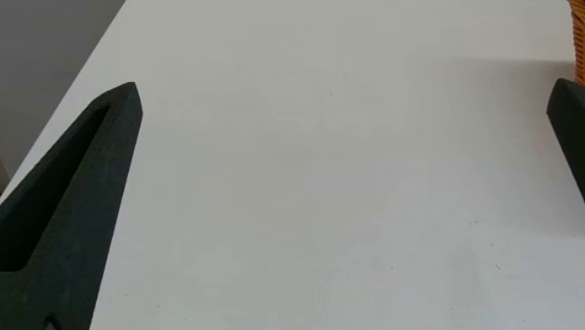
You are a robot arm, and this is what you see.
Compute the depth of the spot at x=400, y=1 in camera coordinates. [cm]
About 57.0 centimetres from the camera.

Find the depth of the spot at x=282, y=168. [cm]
The depth is 39.4 centimetres.

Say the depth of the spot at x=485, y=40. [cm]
52.6 centimetres.

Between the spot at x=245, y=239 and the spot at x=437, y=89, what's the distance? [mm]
That's roughly 222 millimetres.

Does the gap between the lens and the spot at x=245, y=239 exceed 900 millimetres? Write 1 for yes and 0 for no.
0

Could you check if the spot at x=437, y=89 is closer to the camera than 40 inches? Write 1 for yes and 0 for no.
1

